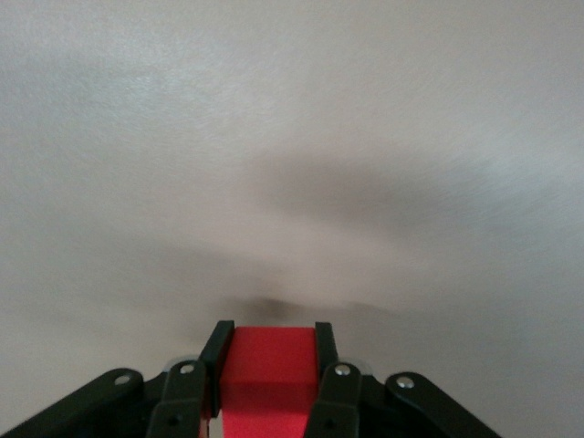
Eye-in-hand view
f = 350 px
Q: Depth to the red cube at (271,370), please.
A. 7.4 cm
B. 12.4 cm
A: B. 12.4 cm
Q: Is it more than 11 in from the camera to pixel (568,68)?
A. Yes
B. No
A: B. No
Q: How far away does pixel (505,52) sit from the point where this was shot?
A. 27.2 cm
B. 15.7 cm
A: B. 15.7 cm
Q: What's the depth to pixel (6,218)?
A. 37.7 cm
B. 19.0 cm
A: B. 19.0 cm
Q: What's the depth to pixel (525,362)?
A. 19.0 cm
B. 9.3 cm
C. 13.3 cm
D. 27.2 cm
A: A. 19.0 cm
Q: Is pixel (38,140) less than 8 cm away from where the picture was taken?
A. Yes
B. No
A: B. No
